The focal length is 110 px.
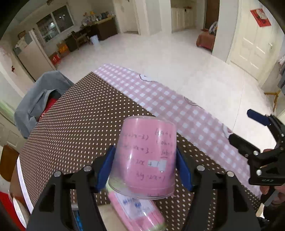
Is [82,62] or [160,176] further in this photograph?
[82,62]

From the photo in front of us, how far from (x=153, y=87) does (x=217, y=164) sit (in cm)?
27.0

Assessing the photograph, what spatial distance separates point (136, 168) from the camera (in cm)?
7.9

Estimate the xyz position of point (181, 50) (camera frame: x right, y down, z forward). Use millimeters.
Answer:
(760, -1353, 1743)

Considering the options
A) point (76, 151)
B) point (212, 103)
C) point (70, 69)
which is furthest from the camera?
point (70, 69)

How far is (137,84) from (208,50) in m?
2.48

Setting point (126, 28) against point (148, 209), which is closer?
point (148, 209)

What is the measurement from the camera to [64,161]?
0.23 metres

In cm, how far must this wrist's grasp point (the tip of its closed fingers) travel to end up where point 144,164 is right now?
5.1

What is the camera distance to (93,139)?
0.26 metres

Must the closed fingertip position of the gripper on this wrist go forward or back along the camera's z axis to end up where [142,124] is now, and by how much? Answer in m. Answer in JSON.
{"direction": "back", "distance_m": 0.039}

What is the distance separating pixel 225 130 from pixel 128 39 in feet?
9.78

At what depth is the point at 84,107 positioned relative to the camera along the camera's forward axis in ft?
1.03

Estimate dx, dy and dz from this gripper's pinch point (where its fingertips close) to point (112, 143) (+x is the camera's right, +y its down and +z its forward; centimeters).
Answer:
(-7.2, 2.3, 11.4)

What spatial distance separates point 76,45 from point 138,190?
14.816 ft

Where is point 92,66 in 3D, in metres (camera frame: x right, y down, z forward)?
(-0.987, -1.026, 1.806)

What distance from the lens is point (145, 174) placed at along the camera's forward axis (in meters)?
0.08

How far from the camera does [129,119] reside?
0.329 ft

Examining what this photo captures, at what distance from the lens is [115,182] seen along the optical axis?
81mm

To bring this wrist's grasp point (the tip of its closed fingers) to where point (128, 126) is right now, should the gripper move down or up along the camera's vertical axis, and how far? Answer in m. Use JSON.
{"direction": "up", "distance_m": 0.028}

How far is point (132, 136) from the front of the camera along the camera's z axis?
0.09 meters

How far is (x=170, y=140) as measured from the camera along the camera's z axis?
0.311 ft

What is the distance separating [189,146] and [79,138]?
27.8 centimetres

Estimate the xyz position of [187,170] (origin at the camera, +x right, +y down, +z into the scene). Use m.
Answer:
(0.033, 0.040, 0.072)

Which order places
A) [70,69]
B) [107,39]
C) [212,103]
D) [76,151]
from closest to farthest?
1. [76,151]
2. [212,103]
3. [70,69]
4. [107,39]

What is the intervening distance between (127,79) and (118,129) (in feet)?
0.60

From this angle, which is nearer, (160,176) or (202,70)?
(160,176)
